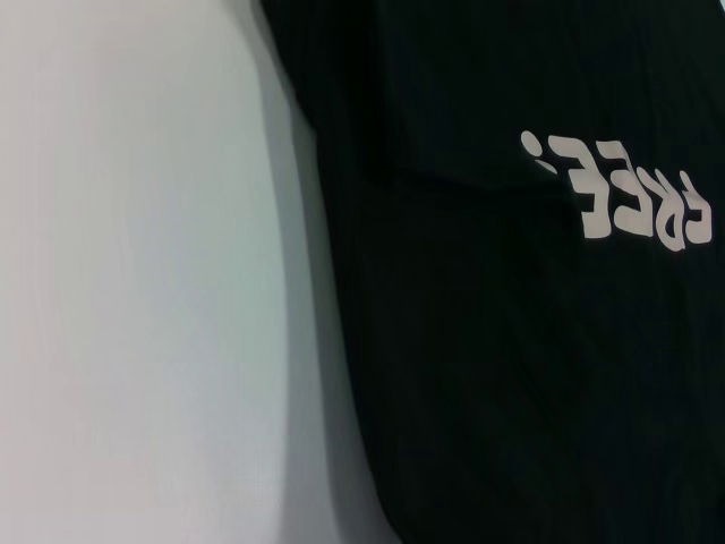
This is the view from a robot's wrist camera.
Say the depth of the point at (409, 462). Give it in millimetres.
About 209 millimetres
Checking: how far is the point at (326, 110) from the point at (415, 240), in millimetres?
About 54 millimetres
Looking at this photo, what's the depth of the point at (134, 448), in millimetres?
About 164 millimetres
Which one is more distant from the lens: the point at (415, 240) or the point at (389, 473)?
The point at (415, 240)
